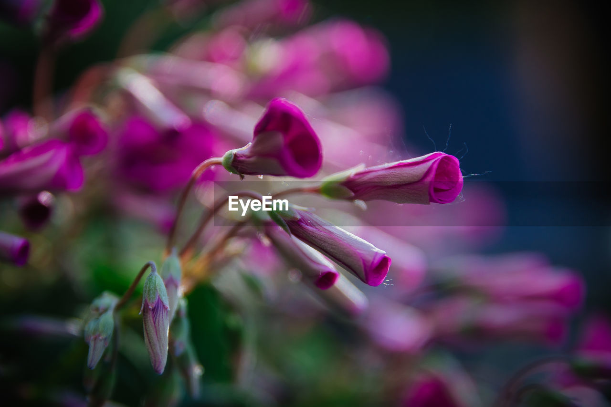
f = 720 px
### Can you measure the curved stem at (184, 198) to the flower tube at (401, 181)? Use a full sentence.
The actual distance between the curved stem at (184, 198) and the flower tube at (401, 181) is close to 0.025 meters.

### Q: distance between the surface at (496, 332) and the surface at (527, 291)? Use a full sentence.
The distance from the surface at (496, 332) to the surface at (527, 291) is 0.008 meters.

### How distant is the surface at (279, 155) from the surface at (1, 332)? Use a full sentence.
Between the surface at (1, 332) and the surface at (279, 155), the distance is 0.048 meters.

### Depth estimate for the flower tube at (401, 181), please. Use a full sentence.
Along the camera's viewing axis, the flower tube at (401, 181) is 0.074 meters out.

